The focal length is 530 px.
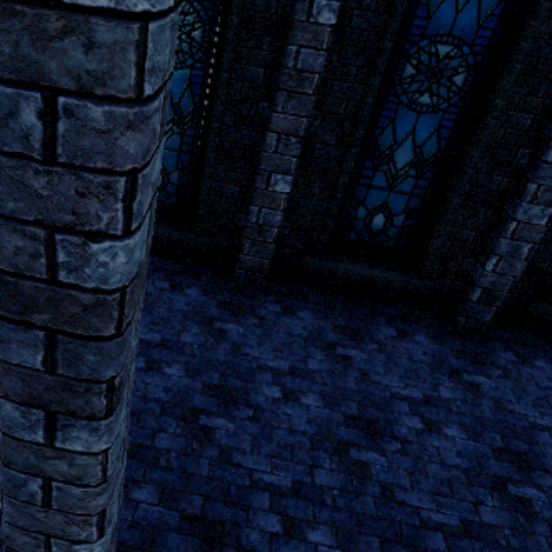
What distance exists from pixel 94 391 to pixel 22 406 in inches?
12.5

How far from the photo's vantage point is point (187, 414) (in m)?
5.34

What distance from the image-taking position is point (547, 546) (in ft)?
17.4

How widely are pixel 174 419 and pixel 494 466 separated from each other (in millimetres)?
3203

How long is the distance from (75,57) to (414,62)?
5.78 m

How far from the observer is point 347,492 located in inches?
202

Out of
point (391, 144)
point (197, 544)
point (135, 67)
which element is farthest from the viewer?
point (391, 144)

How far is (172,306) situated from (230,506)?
270 centimetres

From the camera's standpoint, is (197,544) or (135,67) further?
(197,544)

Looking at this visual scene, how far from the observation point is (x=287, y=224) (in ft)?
23.6

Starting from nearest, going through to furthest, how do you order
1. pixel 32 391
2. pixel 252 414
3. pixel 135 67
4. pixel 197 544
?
pixel 135 67 → pixel 32 391 → pixel 197 544 → pixel 252 414

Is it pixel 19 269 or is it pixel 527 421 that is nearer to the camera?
pixel 19 269

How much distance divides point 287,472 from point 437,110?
441 centimetres

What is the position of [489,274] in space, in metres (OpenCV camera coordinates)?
(2.55, -0.05, 7.28)

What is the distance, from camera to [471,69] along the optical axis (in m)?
6.38

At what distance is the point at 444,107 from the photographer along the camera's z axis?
6.61 meters

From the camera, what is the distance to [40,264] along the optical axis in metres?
1.56

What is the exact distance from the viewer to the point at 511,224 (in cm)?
689

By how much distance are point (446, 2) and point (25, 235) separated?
5851mm

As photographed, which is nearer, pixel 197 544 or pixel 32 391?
pixel 32 391

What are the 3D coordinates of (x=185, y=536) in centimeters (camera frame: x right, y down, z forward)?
(-76, 209, 435)

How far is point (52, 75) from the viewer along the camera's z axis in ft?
4.10

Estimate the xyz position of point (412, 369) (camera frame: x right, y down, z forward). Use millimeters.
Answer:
(1538, 1087, 6832)
